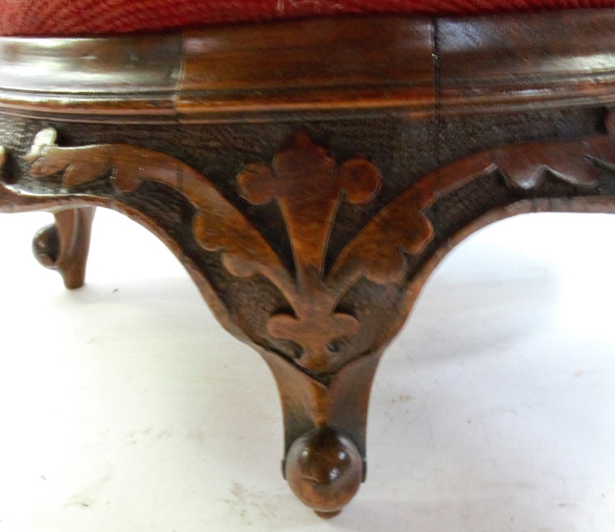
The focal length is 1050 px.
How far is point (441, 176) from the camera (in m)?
0.379
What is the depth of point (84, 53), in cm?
38.5
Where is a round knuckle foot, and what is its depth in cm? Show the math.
Pixel: (324, 470)
Edges: (317, 429), (331, 516)
Size in pixels = √((331 − 317)² + (516 − 429)²) = 88 px
True size ≈ 3.4 cm
Distance from the camera = focal length × true size ÷ size in pixels = 1050 × 3.4 ÷ 88 = 40.6 cm
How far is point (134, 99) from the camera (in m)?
0.374
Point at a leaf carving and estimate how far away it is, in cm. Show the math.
Pixel: (174, 175)
Edges: (37, 134), (288, 275)
Size in pixels = √((288 − 37)² + (275 − 134)²) = 288 px
True size ≈ 10.6 cm
Distance from the camera = focal length × true size ÷ size in pixels = 1050 × 10.6 ÷ 288 = 38.6 cm
